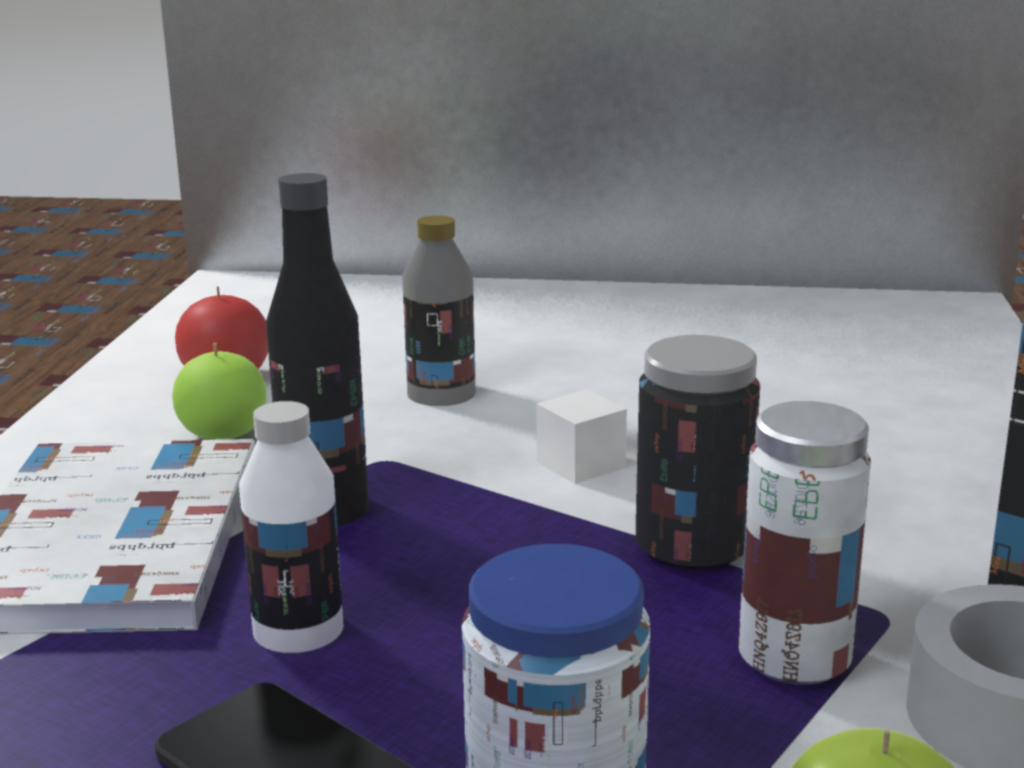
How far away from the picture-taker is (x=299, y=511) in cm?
73.8

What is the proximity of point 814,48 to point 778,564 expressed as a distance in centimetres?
74.5

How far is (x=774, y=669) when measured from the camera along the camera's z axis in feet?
2.390

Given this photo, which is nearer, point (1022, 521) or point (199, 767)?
point (199, 767)

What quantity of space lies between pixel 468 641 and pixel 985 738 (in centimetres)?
26.0

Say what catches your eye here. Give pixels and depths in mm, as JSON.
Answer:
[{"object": "bottle", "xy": [319, 341], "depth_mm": 861}, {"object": "jar", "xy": [804, 541], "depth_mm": 695}]

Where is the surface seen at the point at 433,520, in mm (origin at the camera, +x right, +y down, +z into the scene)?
(-53, 92, 918)

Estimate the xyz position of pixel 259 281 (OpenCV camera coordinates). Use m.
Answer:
(-0.266, -0.108, 1.432)

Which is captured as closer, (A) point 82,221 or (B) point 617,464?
(B) point 617,464

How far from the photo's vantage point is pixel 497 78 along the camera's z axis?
135.6cm

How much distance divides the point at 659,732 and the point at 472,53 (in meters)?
0.836

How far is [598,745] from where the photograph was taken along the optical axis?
59.2 cm

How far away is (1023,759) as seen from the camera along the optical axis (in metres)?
0.649

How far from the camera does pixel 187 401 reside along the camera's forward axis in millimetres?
1014

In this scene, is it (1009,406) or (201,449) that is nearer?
(201,449)

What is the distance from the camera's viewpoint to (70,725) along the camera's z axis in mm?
707

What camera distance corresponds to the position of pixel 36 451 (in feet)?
3.224

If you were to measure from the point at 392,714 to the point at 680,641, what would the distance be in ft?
0.567
